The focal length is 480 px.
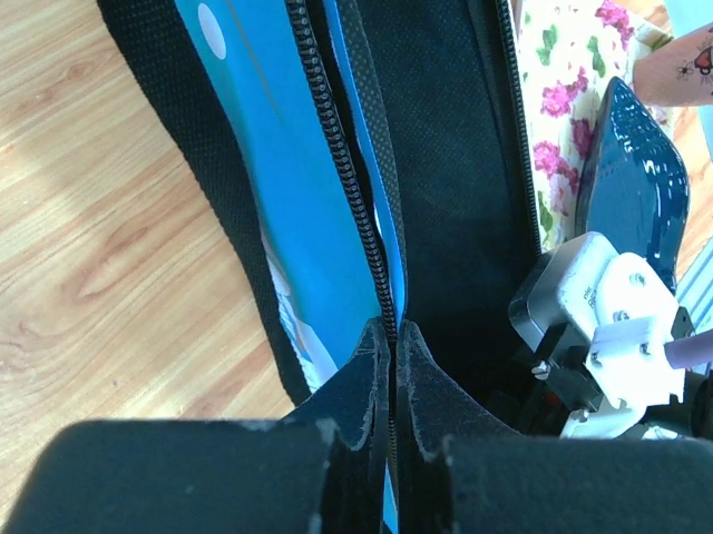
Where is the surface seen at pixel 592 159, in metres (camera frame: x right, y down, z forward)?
(0.197, -0.090, 0.386)

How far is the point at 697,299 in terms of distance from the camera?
520 mm

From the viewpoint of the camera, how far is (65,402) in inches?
10.05

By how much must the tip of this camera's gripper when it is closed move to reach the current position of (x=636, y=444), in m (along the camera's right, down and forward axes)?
(0.008, -0.007, -0.117)

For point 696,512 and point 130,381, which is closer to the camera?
point 696,512

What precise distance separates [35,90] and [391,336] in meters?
0.22

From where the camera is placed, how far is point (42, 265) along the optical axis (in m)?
0.25

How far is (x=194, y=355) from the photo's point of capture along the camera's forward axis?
28.2 centimetres

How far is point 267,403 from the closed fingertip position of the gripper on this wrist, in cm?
18.1

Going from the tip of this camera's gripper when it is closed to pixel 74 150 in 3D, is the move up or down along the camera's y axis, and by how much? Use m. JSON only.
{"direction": "up", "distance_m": 0.076}

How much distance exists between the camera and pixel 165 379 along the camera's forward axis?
27.6 cm

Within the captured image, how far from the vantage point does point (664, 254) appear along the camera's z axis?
43.4 centimetres

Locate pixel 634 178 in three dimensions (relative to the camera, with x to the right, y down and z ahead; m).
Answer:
(0.254, -0.081, 0.419)

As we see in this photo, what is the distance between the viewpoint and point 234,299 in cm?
28.9

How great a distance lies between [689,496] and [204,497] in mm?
31

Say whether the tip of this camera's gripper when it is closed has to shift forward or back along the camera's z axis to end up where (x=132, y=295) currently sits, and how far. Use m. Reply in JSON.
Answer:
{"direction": "forward", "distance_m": 0.116}

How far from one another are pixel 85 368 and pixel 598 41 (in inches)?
17.94

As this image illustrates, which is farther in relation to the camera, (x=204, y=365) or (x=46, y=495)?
(x=204, y=365)

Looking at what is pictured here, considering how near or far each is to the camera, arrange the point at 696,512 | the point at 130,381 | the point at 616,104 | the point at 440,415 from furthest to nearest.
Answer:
the point at 616,104
the point at 130,381
the point at 440,415
the point at 696,512

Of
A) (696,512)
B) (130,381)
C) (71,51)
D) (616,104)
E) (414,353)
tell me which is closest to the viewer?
(696,512)

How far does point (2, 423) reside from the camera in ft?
0.80

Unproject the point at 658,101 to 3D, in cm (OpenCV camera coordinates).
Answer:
(27.9, -15.3, 42.0)

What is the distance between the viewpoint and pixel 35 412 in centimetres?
25.0

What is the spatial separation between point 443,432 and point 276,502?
4.5 cm

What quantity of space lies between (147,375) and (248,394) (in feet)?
0.19

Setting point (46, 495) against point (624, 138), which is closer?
point (46, 495)

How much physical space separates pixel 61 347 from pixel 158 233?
7.4cm
